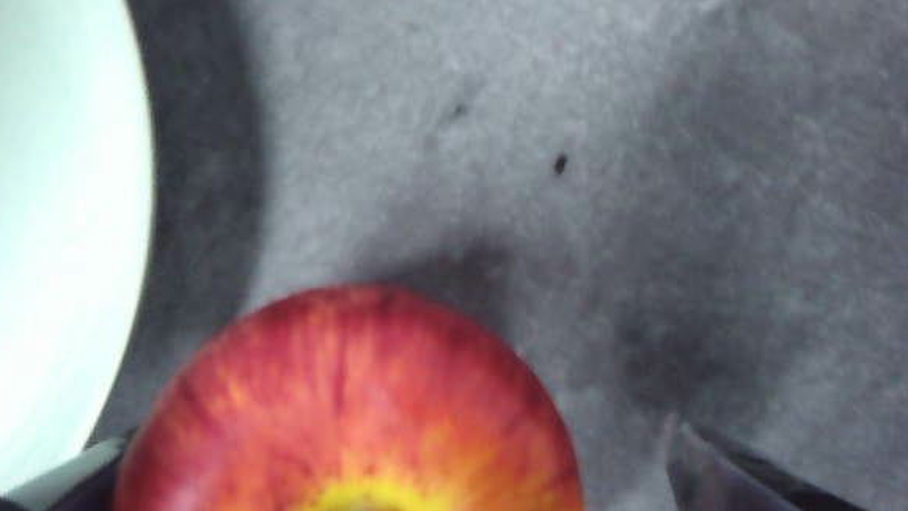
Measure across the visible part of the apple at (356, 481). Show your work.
Physical span ≈ 6.3 cm
Endpoints: (118, 481), (578, 481)
Span in the image = 578 - 118 = 460 px
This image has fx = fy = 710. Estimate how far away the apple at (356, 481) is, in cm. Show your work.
Distance = focal length × physical span / span in the image = 710 × 6.3 / 460 = 9.7 cm
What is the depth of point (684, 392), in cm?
14.6
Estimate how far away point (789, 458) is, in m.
0.143
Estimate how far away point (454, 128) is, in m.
0.152
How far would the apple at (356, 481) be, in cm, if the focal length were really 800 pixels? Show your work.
Distance = focal length × physical span / span in the image = 800 × 6.3 / 460 = 11.0 cm
